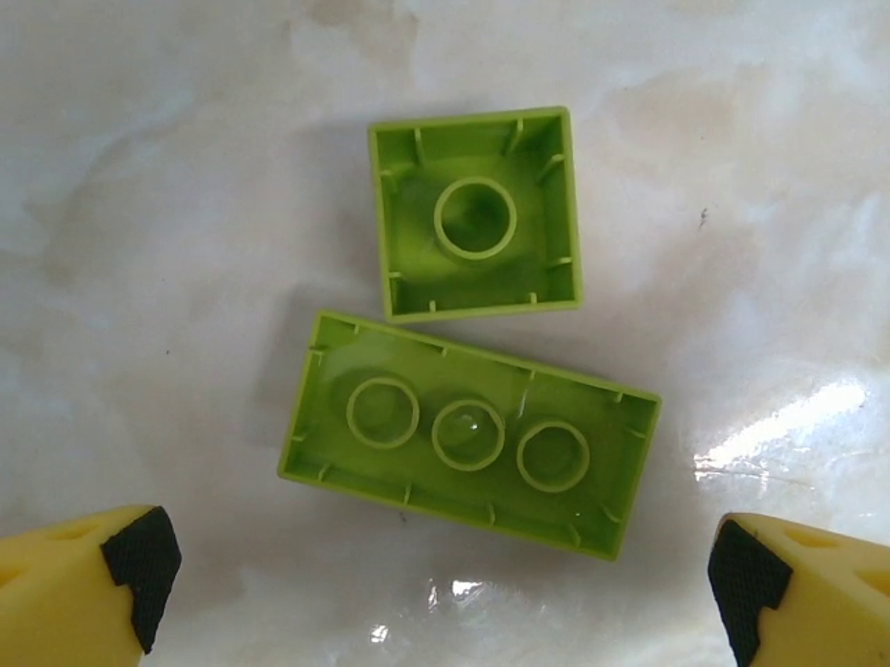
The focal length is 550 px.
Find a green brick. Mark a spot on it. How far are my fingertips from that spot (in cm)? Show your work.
Where the fingertips would meet: pixel (440, 537), depth: about 9.4 cm
Green brick: pixel (427, 424), depth: about 10.4 cm
Ahead = object depth - fingertip depth = 10.4 - 9.4 = 1.0 cm
Right of the fingertips: about -0.2 cm
Down from the fingertips: about -1.8 cm
Distance = sqrt(ahead^2 + right^2 + down^2) = sqrt(1.0^2 + (-0.2)^2 + (-1.8)^2) = 2.1 cm
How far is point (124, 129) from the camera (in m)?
0.109
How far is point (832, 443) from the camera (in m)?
0.111
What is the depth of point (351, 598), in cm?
11.4
